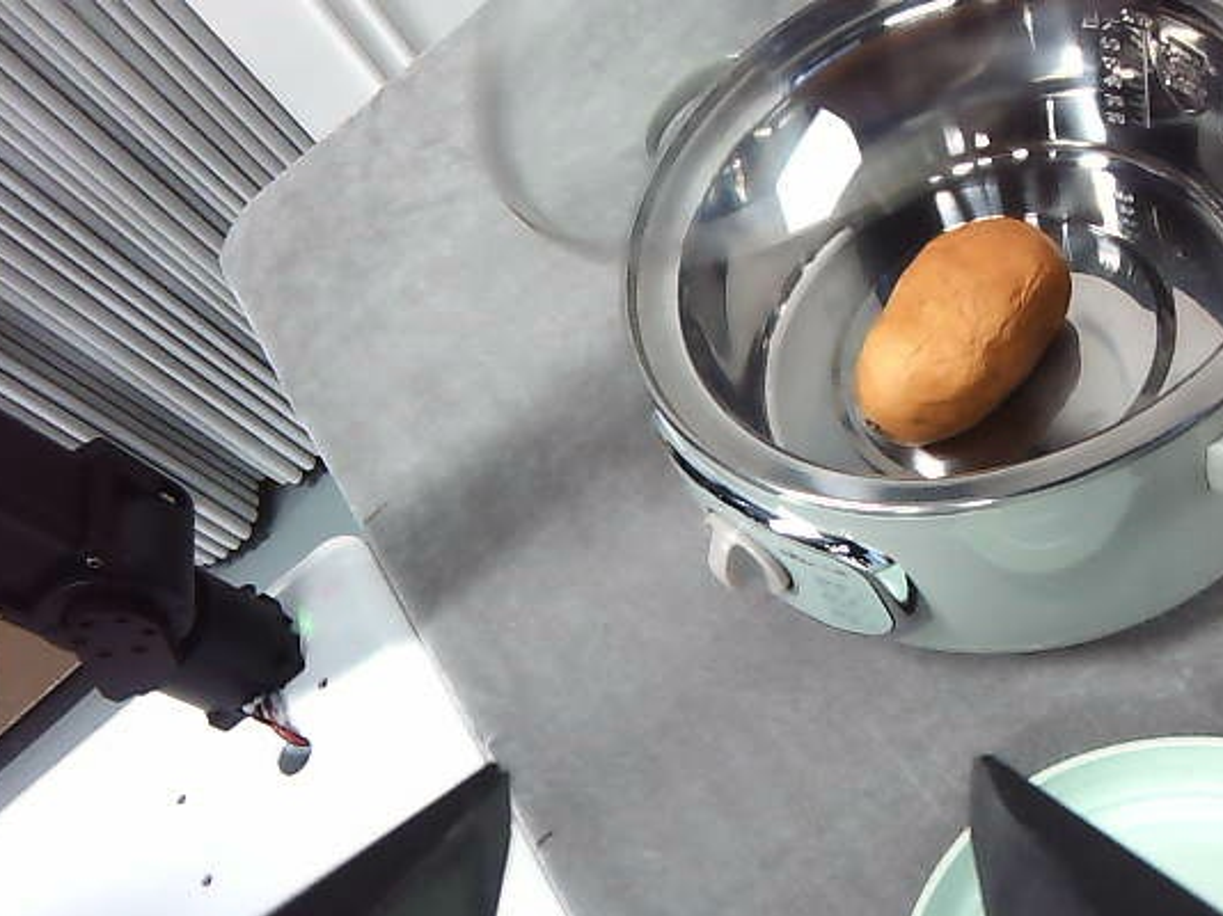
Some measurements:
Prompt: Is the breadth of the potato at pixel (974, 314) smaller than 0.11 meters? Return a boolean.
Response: True

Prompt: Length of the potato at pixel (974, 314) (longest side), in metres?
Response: 0.087 meters

